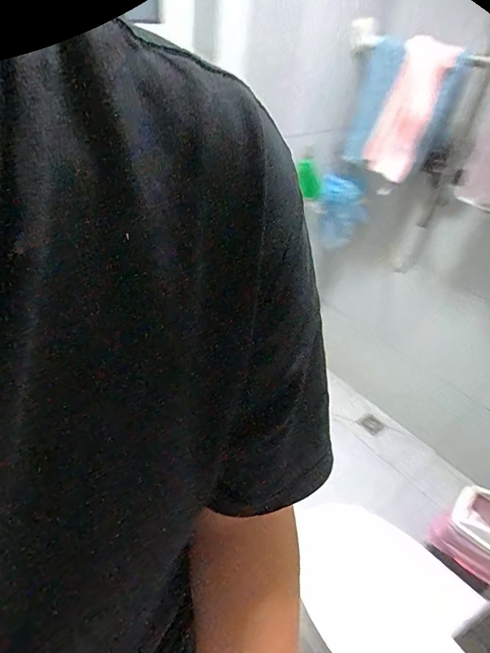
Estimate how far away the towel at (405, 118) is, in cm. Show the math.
Opposite edges: (428, 36), (378, 174)
Physical span ≈ 45.9 cm
Span in pixels = √((428 − 378)² + (174 − 36)²) = 147 px
Focal length ≈ 420 px
Depth = focal length × physical span / span in pixels = 420 × 45.9 / 147 = 131.1 cm
